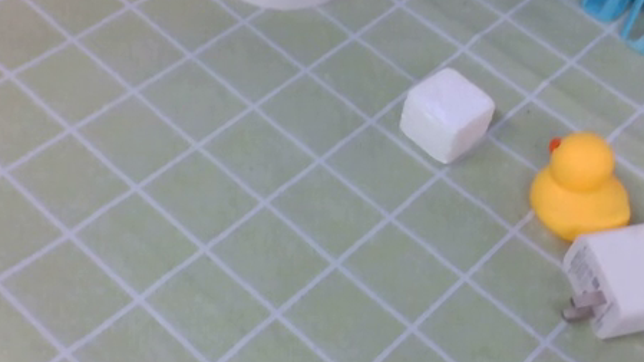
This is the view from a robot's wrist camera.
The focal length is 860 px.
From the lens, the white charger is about 39.8 cm away.
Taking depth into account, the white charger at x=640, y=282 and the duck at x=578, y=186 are 5.8 cm apart.
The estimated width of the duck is 4.1 cm.
